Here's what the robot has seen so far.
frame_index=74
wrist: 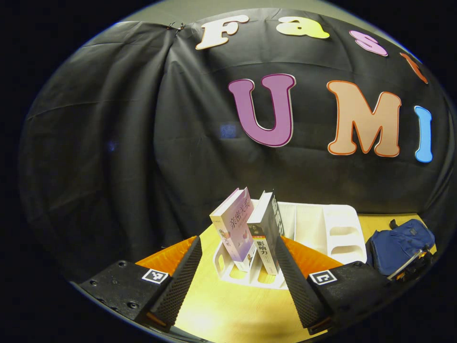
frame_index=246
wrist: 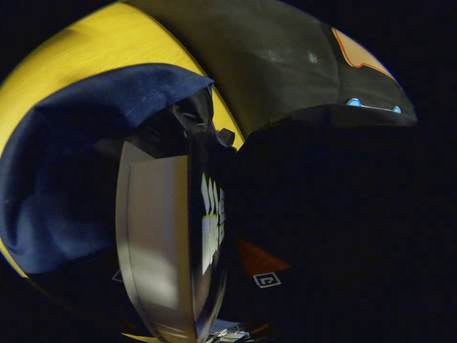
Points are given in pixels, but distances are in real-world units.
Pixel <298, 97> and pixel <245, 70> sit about 5.7 inches from each other.
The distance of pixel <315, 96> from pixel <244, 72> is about 7.4 inches.
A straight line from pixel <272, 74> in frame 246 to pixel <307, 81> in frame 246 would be 3.4 inches long.
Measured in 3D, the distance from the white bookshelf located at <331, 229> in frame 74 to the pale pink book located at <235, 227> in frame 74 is 9.6 inches.
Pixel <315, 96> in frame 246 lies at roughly 11.6 inches from the camera.
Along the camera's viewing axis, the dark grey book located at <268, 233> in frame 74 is 11.4 inches out.
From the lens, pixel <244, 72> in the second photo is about 10.9 inches away.
